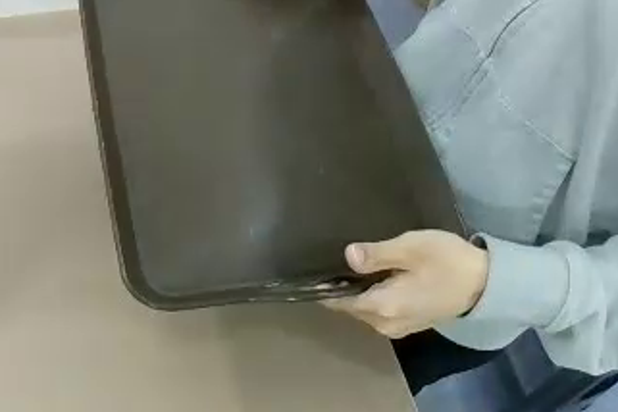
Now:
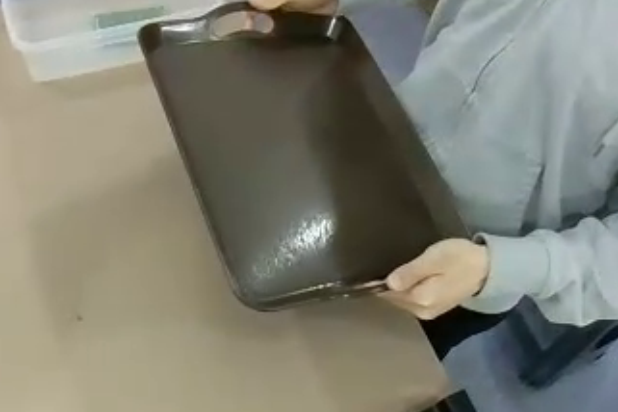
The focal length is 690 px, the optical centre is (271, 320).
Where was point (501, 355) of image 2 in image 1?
[480, 395]
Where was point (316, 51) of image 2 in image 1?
out of view
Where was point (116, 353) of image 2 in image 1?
[5, 348]
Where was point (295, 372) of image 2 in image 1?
[228, 397]
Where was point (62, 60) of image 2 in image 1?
out of view
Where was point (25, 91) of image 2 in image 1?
out of view
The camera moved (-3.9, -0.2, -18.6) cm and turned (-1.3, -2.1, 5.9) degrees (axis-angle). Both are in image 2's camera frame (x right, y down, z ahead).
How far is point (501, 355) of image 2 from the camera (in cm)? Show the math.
Match in image 1: (480, 395)
Lens distortion: too large to triangulate
Estimated depth ≈ 190.2 cm
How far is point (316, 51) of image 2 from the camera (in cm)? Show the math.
Match in image 1: out of view, so can't triangulate
Estimated depth ≈ 83.3 cm
